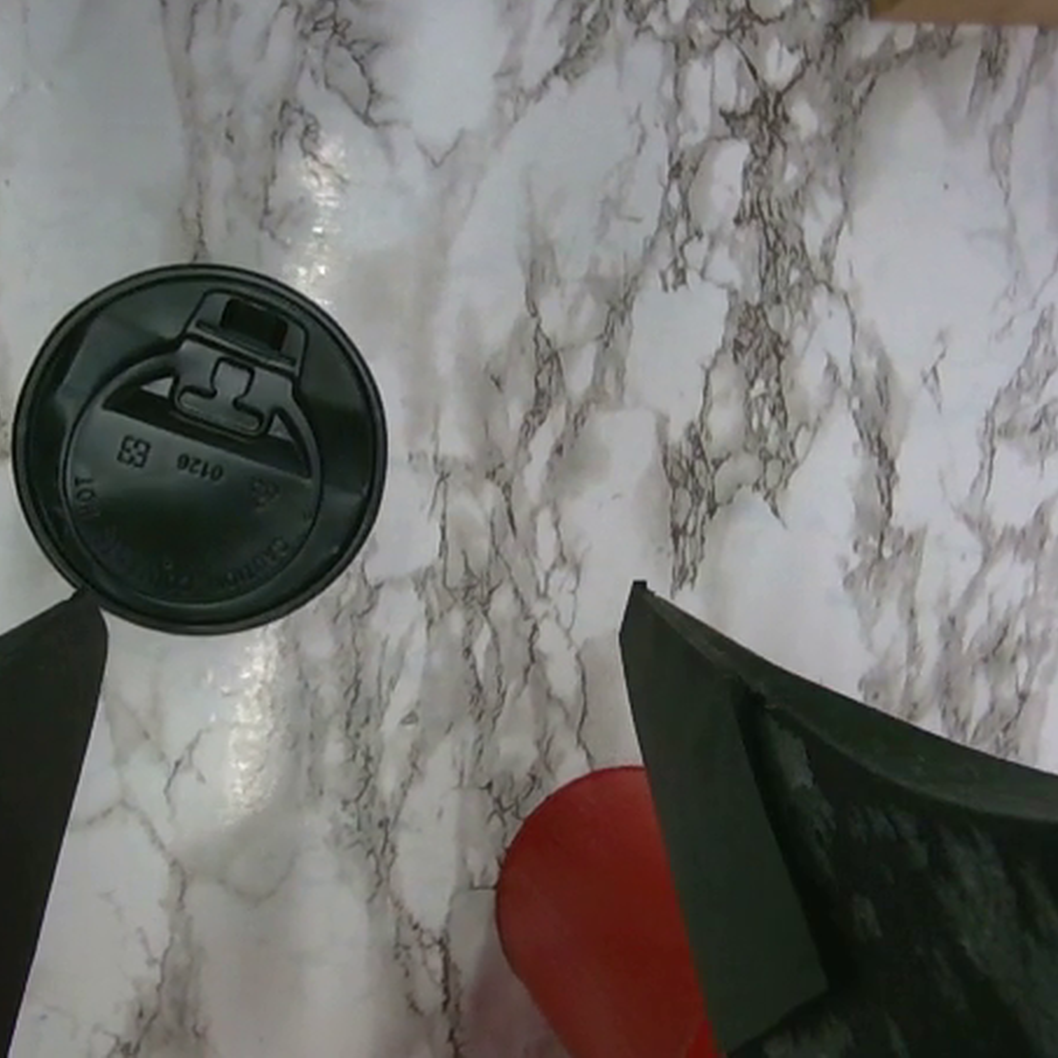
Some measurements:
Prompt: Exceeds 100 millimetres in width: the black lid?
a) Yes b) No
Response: b) No

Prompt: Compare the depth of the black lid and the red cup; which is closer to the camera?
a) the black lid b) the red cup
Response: a) the black lid

